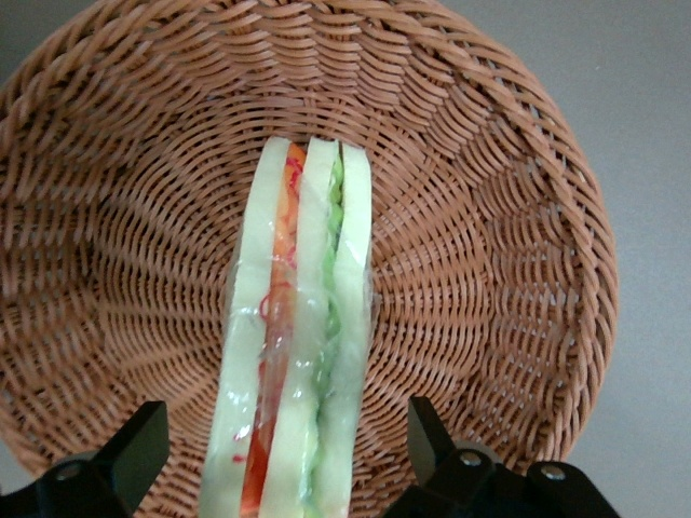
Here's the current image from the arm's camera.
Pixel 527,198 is 4.3 centimeters above the table.
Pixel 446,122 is 3.1 centimeters above the table.
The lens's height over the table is 22.6 centimeters.
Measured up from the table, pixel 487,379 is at 1.9 centimeters.
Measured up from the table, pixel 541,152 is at 5.9 centimeters.
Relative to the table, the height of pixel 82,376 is 2.4 centimeters.
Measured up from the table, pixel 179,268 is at 1.5 centimeters.
